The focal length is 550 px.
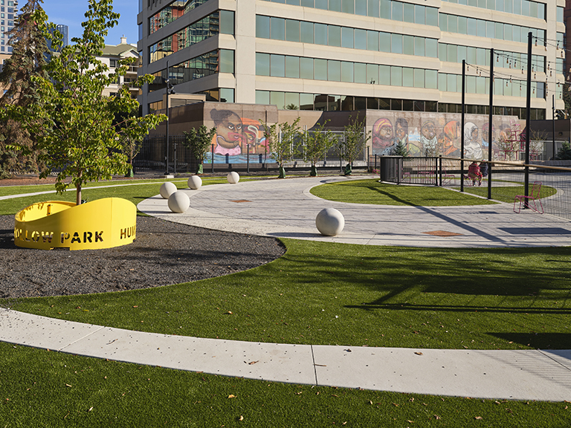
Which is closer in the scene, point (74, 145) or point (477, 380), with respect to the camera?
point (477, 380)

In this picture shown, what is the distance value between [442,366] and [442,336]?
992mm

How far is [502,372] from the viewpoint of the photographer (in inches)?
212

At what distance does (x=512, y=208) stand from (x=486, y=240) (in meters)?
8.48

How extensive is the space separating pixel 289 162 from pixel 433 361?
47913 mm

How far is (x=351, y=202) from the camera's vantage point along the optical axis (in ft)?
76.1

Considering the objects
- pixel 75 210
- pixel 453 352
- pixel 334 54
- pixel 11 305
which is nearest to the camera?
pixel 453 352

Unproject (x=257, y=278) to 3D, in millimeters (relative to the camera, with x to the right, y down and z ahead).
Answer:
(-468, 1072, 9239)

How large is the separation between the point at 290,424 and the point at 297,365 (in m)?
1.19

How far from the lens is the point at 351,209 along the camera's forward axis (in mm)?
20631

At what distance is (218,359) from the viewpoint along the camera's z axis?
18.1 feet

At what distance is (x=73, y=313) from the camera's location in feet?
22.9

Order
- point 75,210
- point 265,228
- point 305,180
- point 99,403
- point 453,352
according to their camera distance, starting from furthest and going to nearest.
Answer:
point 305,180 > point 265,228 > point 75,210 > point 453,352 > point 99,403

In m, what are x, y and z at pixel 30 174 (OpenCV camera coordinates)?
(-18.16, -2.83, 38.43)

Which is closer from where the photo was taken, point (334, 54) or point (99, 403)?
point (99, 403)

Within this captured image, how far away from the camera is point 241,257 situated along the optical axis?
35.9 feet

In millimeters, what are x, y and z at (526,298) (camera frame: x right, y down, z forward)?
(3489, 1224, 8284)

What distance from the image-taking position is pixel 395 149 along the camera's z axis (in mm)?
58751

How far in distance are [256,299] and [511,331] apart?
3282 millimetres

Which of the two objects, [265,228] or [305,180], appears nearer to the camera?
[265,228]

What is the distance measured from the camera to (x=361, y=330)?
258 inches

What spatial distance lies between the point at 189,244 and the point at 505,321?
7099mm

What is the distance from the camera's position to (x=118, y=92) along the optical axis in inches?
492
